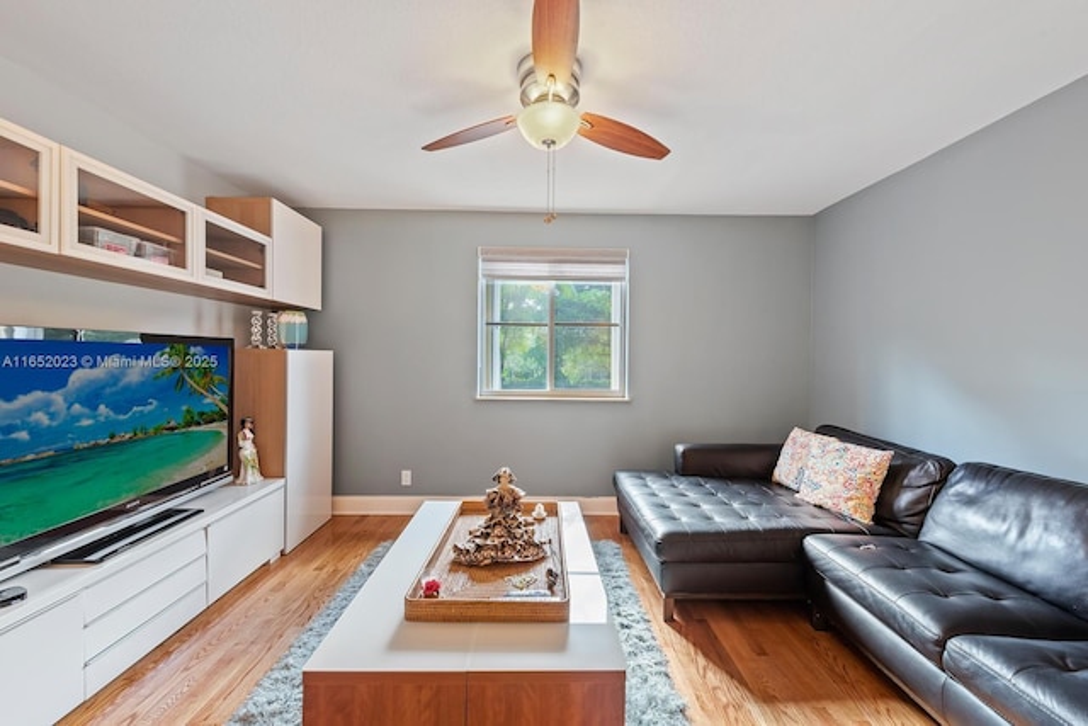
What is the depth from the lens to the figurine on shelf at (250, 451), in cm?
273.4
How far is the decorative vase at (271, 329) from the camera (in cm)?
312.1
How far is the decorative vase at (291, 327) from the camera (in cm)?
312.9
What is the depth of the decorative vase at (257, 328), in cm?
305.3
